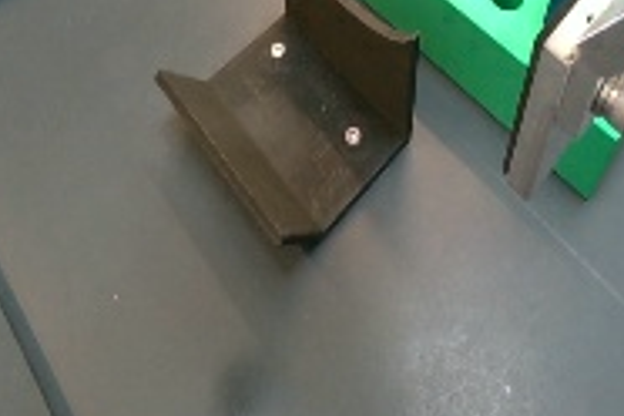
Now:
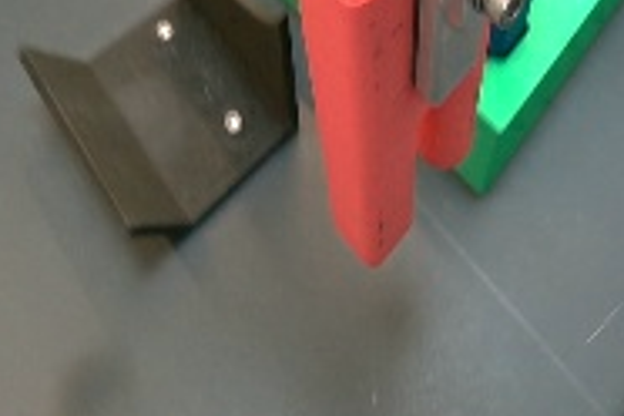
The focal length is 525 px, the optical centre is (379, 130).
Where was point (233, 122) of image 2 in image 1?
[353, 137]
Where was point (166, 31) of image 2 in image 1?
[279, 52]
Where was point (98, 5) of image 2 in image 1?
[207, 26]
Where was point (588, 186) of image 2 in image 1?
out of view
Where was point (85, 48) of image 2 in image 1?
[203, 68]
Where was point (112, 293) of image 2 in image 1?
[255, 298]
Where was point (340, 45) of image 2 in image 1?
hidden
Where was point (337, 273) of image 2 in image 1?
[461, 274]
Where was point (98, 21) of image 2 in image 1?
[210, 42]
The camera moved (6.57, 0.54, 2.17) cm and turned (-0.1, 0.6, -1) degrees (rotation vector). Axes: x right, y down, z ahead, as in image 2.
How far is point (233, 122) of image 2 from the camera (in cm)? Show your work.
In image 1: (353, 137)
Lens distortion: small
Corrected for the turn = (353, 137) rotated by (0.1, -0.6, 1) degrees = (347, 136)
Disparity in x = 347 - 233 = 114 px
Pixels from centre = 347 - 379 = -32 px
Depth = (focal length * move right - pixels from centre * move ahead) / disparity = (525 * 6.57 - (-32) * 2.17) / 114 = (3449.25 - (-69.44)) / 114 = 3518.69 / 114 = 30.9 cm
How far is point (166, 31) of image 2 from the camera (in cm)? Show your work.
In image 1: (279, 52)
Lens distortion: small, but non-square pixels can throw off triangulation
Depth by eye ≈ 33.8 cm
